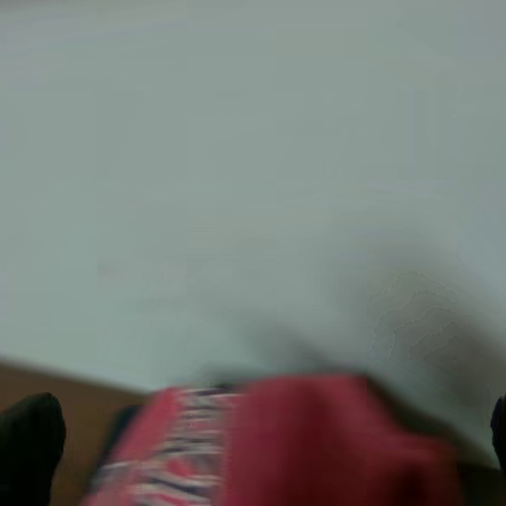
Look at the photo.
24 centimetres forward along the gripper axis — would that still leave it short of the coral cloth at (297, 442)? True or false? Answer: False.
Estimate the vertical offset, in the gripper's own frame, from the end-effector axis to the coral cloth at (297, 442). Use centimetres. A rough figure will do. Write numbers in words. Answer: Down: fourteen centimetres.
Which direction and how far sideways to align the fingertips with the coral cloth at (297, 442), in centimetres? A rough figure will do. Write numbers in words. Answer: Right: one centimetre.
